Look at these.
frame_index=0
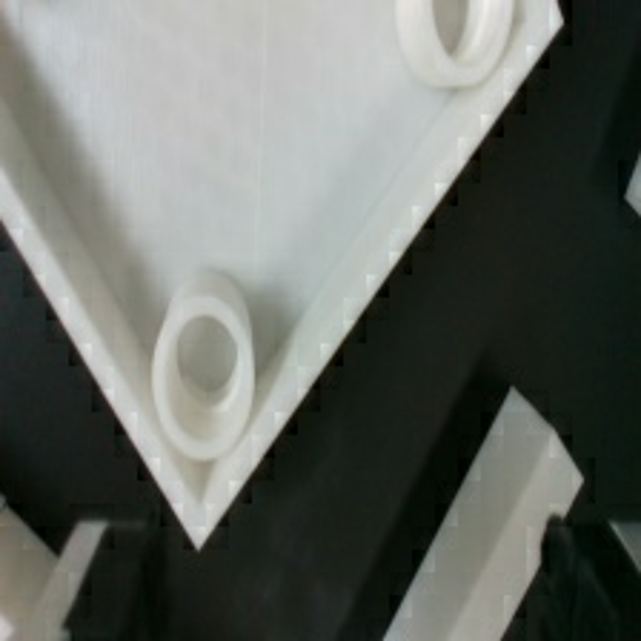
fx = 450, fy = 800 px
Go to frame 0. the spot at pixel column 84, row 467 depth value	174 millimeters
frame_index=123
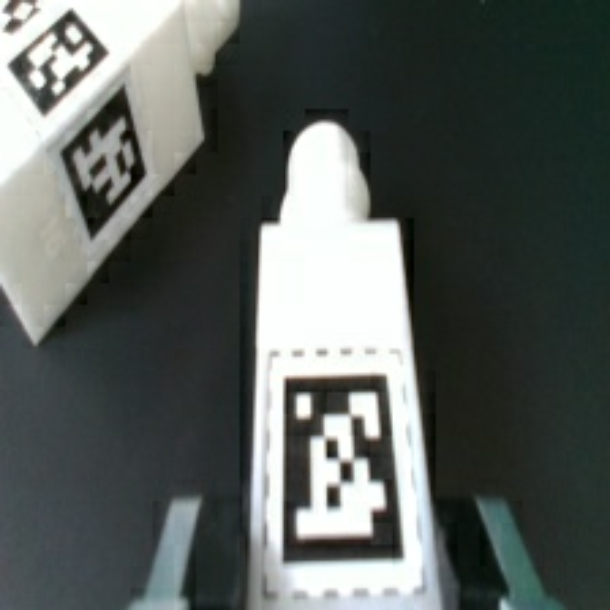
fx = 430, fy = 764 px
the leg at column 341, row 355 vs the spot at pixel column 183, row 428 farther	the spot at pixel column 183, row 428
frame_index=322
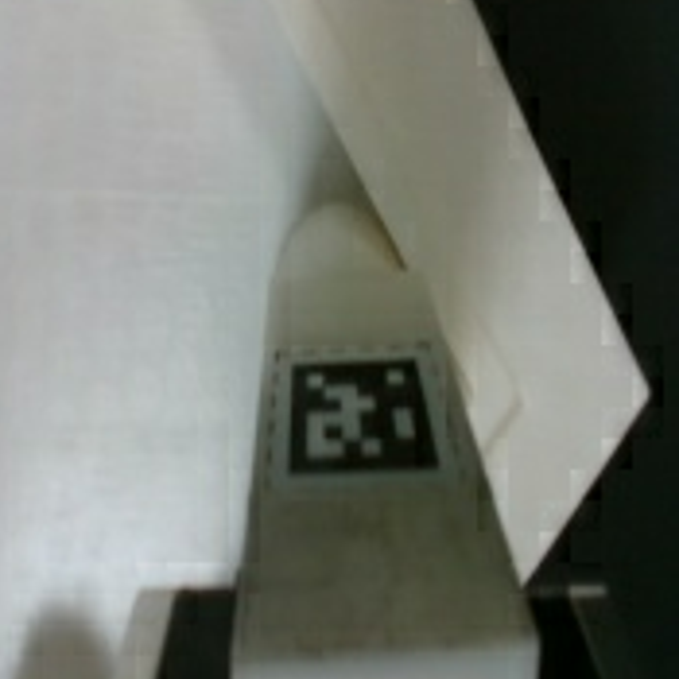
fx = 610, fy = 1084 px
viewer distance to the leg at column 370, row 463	74 millimeters
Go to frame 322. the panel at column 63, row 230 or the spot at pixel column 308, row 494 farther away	the panel at column 63, row 230
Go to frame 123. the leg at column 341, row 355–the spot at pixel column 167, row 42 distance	89 millimeters
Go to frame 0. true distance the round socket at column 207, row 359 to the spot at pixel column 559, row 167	155 millimeters
